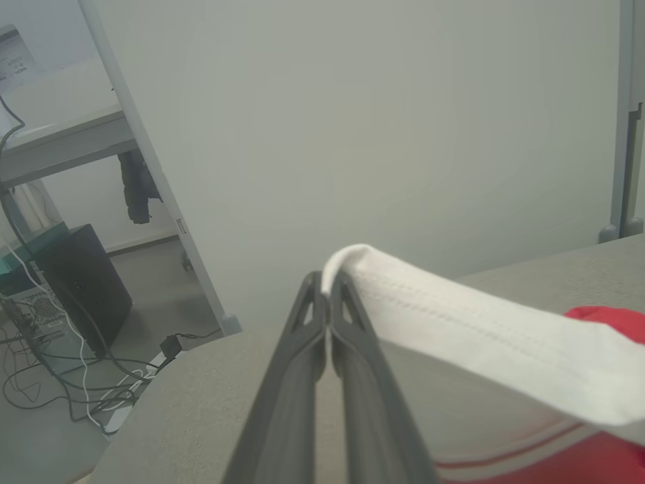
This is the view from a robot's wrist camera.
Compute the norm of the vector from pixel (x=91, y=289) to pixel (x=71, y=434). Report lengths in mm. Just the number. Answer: 634
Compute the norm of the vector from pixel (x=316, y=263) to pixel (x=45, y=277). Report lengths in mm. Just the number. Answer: 1014
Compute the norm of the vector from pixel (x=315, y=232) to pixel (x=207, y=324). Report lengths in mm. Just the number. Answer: 893
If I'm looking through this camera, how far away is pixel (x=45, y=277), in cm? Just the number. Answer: 114
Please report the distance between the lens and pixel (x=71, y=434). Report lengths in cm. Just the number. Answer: 96
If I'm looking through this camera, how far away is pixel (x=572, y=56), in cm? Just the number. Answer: 61
